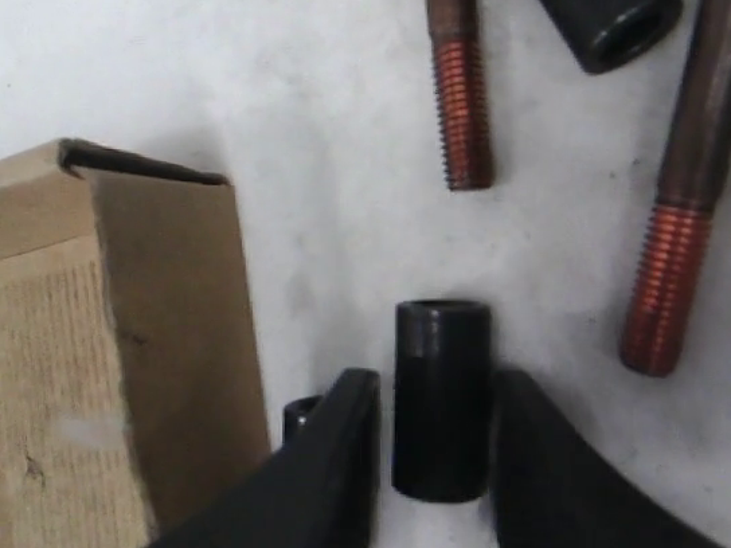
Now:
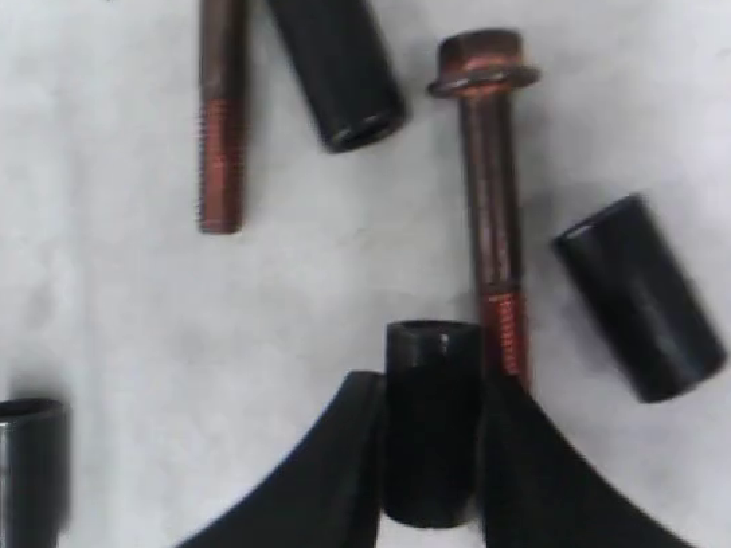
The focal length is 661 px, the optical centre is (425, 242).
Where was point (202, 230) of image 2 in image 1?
[450, 188]
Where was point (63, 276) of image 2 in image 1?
[318, 264]
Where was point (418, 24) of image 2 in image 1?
out of view
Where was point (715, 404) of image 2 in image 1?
out of view
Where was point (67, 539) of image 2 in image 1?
out of view
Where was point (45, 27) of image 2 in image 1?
[277, 21]
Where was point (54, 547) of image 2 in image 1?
out of view
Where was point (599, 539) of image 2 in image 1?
on the gripper
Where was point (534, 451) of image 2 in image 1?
on the gripper
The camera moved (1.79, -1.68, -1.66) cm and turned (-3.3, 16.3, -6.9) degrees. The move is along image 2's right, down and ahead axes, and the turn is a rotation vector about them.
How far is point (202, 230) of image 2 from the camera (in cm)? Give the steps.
In image 1: (450, 188)
Lens distortion: small
With the camera's turn undone = (450, 188) rotated by (3.3, -16.3, 6.9) degrees = (268, 139)
Parallax in y = 139 - 230 = -91 px
Pixels from centre = 139 - 242 = -103 px
Depth = (focal length * move down - pixels from centre * move ahead) / parallax = (661 * (-1.68) - (-103) * (-1.66)) / (-91) = (-1110.48 - 170.98) / (-91) = -1281.46 / (-91) = 14.1 cm
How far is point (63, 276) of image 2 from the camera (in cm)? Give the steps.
In image 1: (318, 264)
Lens distortion: small
With the camera's turn undone = (318, 264) rotated by (3.3, -16.3, 6.9) degrees = (110, 200)
Parallax in y = 200 - 276 = -76 px
Pixels from centre = 200 - 242 = -42 px
Depth = (focal length * move down - pixels from centre * move ahead) / parallax = (661 * (-1.68) - (-42) * (-1.66)) / (-76) = (-1110.48 - 69.72) / (-76) = -1180.2 / (-76) = 15.5 cm
